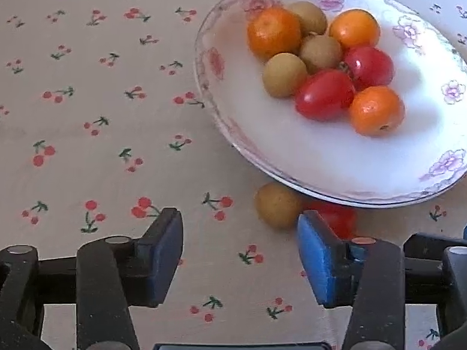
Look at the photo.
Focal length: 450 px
If the image were rotated by two quarter turns, would the tomato @ (326,94) sit on the left or right?
left
If you swept your gaze across the photo from one side edge to the other, which edge, left or right, should you start from to reach the white flowered plate @ (336,165) as early as possible?
right
